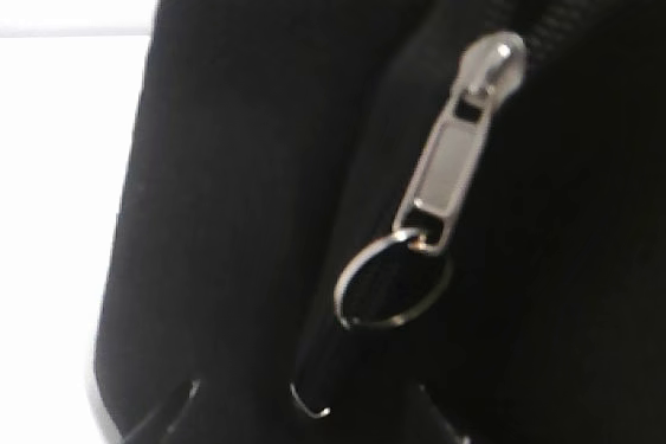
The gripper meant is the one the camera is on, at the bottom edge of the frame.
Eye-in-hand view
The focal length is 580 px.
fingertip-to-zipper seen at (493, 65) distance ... 0.076 metres.
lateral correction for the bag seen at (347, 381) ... 0.008 metres right.
